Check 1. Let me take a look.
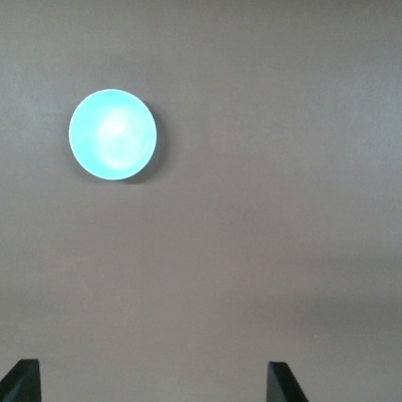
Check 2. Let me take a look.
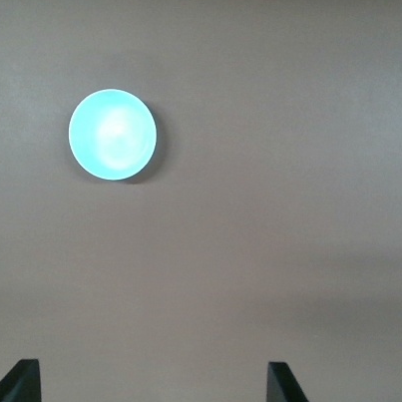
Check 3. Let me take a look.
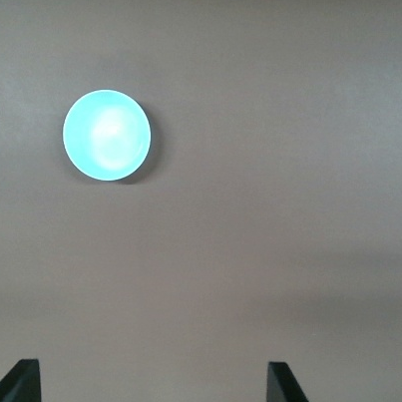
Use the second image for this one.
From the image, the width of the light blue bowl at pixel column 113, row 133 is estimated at 0.122 m.
